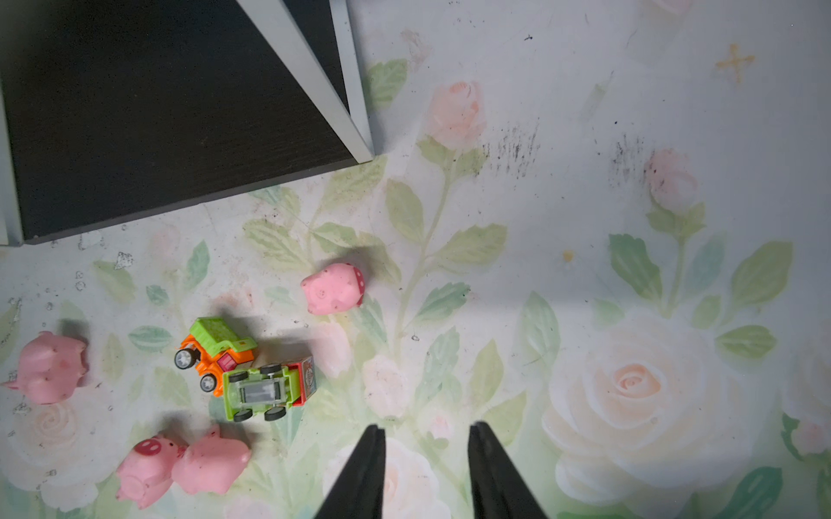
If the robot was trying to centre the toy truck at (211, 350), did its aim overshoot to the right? yes
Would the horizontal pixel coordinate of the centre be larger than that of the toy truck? yes
